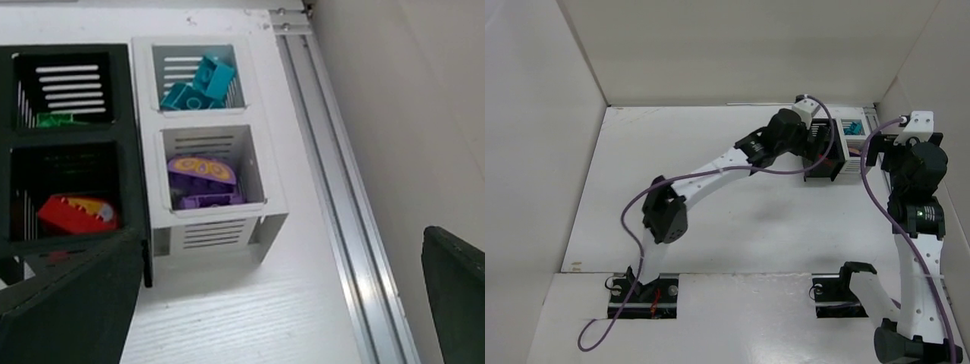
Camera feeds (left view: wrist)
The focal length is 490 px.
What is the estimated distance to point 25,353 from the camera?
3.57 inches

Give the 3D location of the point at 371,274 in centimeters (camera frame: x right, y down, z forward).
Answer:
(14.3, 10.3, 52.8)

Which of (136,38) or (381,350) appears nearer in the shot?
(136,38)

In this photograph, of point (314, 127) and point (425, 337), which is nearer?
point (425, 337)

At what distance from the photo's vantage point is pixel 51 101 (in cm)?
48.0

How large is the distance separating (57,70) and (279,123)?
253 mm

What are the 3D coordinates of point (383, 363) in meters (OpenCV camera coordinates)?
(0.144, 0.185, 0.482)

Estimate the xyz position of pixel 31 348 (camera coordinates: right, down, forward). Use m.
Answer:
(-0.038, 0.030, 0.093)

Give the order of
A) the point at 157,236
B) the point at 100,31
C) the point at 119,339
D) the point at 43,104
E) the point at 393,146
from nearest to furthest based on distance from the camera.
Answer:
the point at 119,339 → the point at 157,236 → the point at 43,104 → the point at 393,146 → the point at 100,31

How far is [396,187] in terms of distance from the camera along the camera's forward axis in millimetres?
543

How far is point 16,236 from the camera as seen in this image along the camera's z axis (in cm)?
36.9

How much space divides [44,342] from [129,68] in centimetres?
36.4

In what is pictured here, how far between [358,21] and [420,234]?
0.929 ft

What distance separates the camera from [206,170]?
440mm

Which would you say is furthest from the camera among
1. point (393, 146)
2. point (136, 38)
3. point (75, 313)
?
point (393, 146)

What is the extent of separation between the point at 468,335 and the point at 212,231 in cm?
33.0

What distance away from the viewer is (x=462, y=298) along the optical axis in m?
0.107

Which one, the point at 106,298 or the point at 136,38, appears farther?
the point at 136,38

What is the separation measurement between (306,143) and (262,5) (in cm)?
23.0

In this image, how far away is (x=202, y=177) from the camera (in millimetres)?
437

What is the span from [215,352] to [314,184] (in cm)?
22.2

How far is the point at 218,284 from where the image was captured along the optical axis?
1.593ft

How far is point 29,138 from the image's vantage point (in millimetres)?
387
